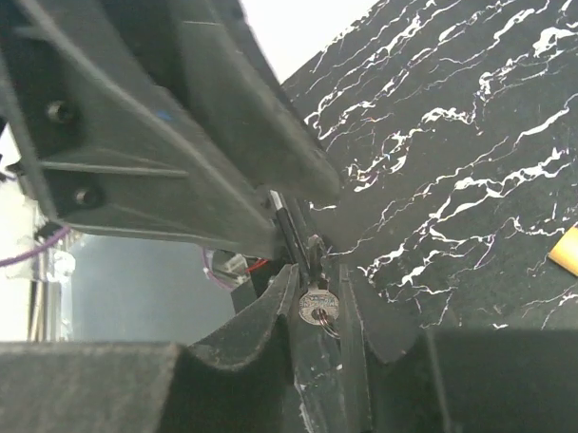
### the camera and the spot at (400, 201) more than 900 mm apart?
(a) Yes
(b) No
b

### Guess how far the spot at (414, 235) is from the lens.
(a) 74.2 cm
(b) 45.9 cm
b

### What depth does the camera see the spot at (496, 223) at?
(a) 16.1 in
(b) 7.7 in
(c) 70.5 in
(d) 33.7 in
a

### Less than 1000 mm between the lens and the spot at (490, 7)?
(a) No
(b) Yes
b

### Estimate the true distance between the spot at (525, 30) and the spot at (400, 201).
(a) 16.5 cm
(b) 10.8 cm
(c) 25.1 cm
c

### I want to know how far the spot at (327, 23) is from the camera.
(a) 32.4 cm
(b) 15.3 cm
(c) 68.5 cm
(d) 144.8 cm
c

